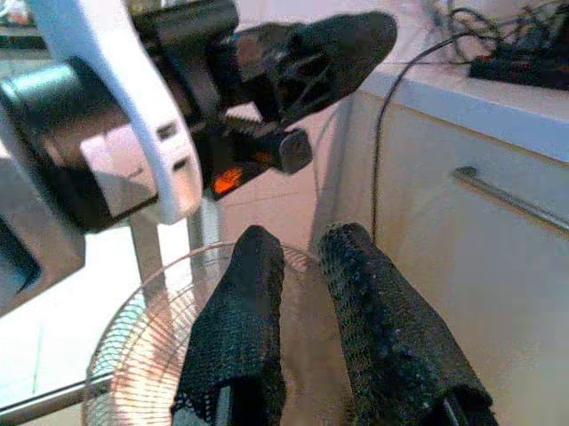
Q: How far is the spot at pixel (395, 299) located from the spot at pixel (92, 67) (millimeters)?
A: Roughly 90 millimeters.
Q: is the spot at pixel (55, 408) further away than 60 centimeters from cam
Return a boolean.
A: True
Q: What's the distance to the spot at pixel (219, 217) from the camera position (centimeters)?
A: Roughly 60.0 centimeters.
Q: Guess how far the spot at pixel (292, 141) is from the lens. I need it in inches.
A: Roughly 4.7 inches.
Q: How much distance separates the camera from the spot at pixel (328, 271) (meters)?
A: Roughly 0.093 meters.
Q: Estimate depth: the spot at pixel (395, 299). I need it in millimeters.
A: Roughly 68 millimeters.
